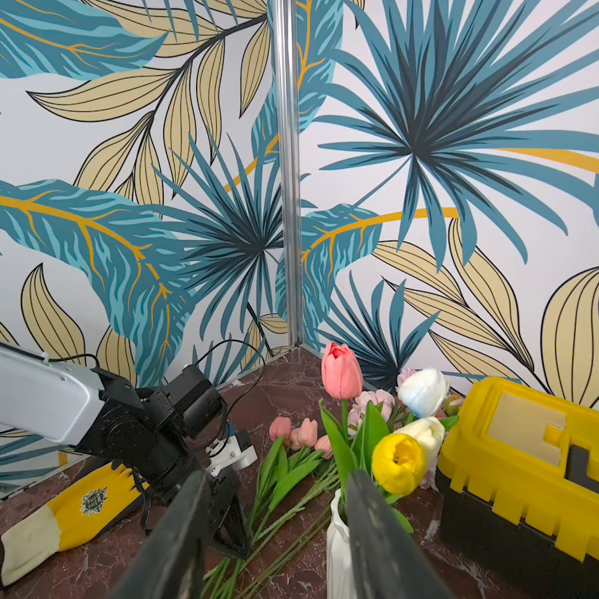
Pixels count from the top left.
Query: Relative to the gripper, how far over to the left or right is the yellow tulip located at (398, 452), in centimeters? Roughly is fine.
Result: Looks like 8 centimeters to the right.
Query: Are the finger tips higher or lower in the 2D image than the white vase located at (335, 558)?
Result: The finger tips are higher in the 2D image.
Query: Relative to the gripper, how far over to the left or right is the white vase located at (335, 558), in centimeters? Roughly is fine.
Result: Looks like 6 centimeters to the right.
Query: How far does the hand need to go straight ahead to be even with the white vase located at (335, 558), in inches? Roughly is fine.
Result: Approximately 5 inches.
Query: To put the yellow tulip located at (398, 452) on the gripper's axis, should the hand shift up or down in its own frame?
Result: The gripper should go down.
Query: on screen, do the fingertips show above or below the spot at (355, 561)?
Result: In the photo, the fingertips are above the spot at (355, 561).
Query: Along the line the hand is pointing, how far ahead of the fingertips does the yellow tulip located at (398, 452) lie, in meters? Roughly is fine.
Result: 0.10 meters forward.
